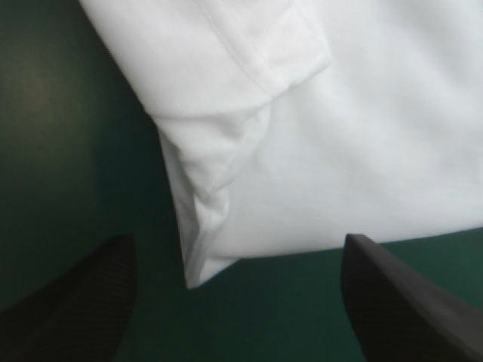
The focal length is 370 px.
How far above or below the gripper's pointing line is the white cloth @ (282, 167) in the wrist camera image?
22 mm up
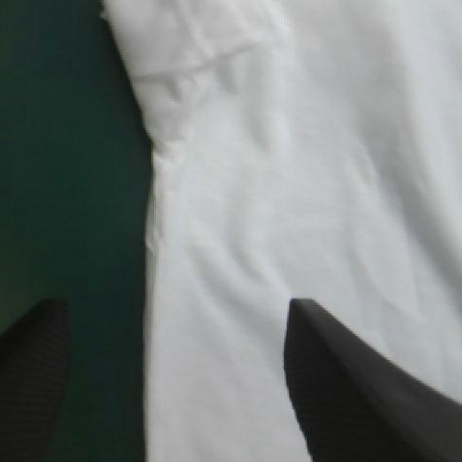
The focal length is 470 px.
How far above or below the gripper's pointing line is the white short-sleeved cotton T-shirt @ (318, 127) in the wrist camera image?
27 mm up
